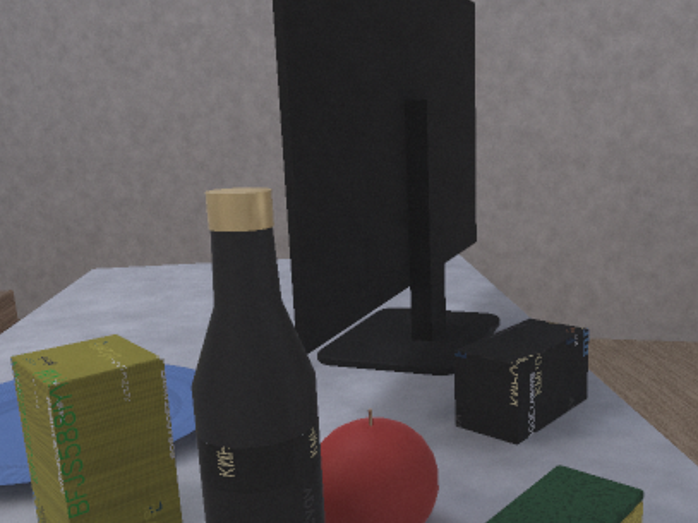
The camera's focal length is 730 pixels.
What's the distance from my viewpoint to the bottle near column 258, row 443? Use centimeters. Leave out the unit. Answer: 34.2
Of the two, the monitor near column 373, row 146 and point column 575, row 450, which is closest to the camera? Answer: point column 575, row 450
Could you estimate how far the box near column 520, row 379 is from the camera? Use centimeters. Leave out the unit. Answer: 56.6
Give me the depth of point column 59, row 508. Use centimeters. Leave out the unit. Answer: 45.8
Which of these two is further from the camera: point column 273, row 448, point column 326, row 496? Answer: point column 326, row 496
please estimate depth for point column 443, row 510
Use centimeters. Leave out the unit. Answer: 48.7
Could you check which is nearer to the camera, point column 261, row 384 or point column 585, row 342? Answer: point column 261, row 384
What is the Euclidean distance between the box near column 520, row 379 and point column 261, row 384? Use centimeters. Leave out the unit. Answer: 29.0
